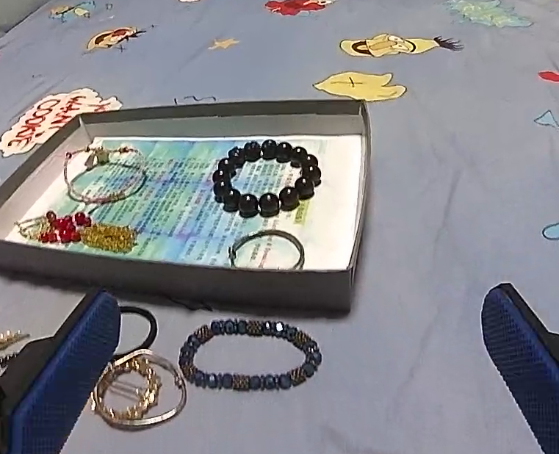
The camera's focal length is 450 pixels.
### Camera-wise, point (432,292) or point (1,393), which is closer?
point (1,393)

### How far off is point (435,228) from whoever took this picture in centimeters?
about 28.3cm

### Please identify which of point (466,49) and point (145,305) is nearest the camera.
point (145,305)

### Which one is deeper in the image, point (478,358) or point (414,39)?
point (414,39)

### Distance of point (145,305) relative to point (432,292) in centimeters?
about 16.9cm

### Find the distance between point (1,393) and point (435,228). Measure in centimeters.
about 26.5cm

